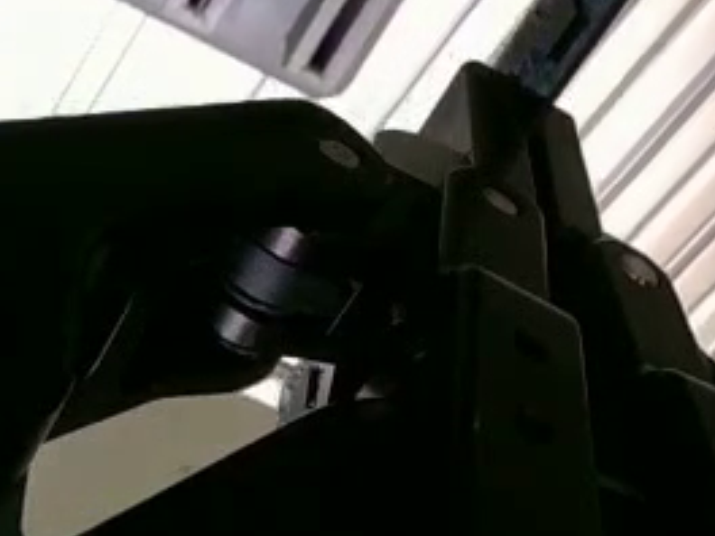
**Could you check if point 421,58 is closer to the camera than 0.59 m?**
Yep

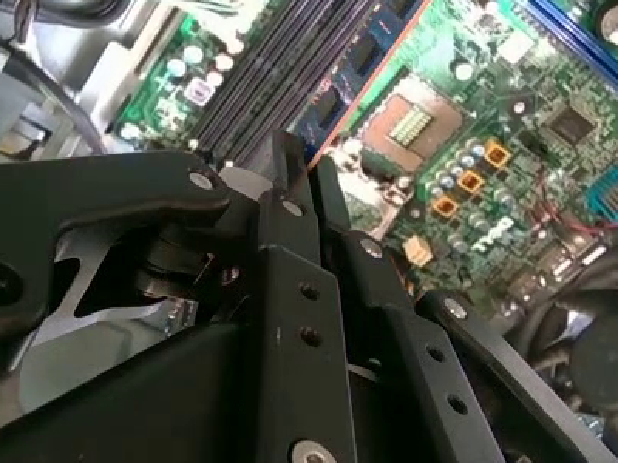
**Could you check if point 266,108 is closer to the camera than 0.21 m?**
Nope

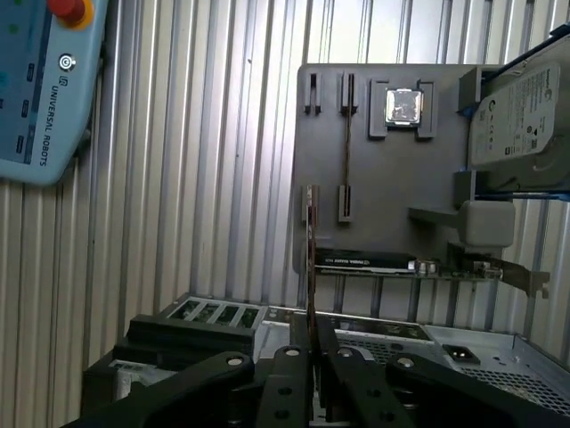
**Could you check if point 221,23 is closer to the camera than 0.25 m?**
Nope

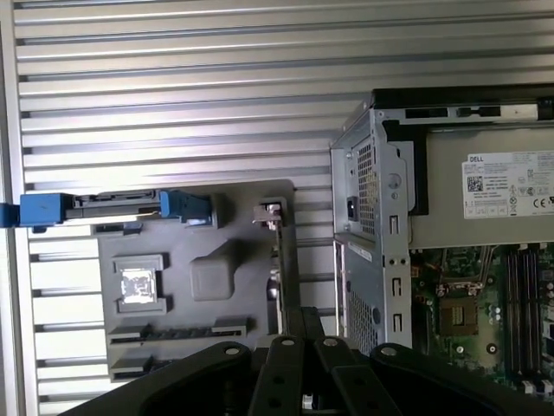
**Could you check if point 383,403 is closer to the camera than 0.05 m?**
Nope

